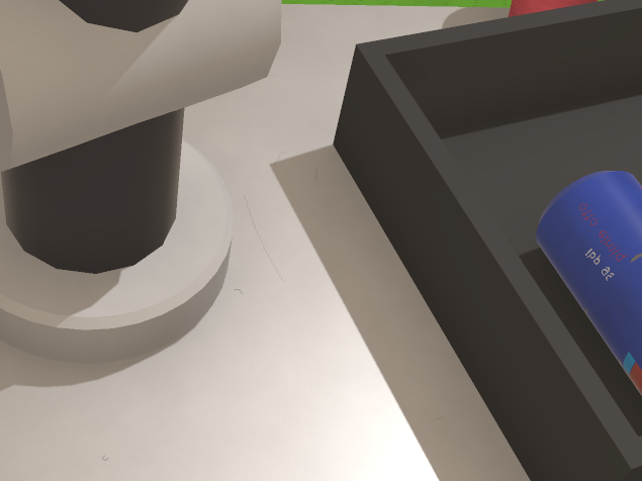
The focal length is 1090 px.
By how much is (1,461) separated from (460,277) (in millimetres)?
225

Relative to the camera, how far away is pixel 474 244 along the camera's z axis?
0.504 m

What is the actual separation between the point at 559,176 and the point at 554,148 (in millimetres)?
23

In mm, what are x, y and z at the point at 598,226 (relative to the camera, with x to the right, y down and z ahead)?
(137, -7, 538)

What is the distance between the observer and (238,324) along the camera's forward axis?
53.7cm

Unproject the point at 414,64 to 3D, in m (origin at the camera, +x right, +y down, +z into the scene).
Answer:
(0.050, -0.094, 0.583)

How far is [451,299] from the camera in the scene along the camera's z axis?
1.762ft

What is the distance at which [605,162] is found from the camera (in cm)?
64.8

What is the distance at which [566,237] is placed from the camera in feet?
1.798

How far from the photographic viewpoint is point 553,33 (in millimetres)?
613

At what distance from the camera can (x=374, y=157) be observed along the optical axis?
58.0 centimetres

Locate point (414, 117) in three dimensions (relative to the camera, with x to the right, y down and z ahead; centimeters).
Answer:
(4.6, -6.1, 54.0)

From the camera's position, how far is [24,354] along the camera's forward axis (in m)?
0.508

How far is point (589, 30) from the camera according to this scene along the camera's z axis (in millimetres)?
626
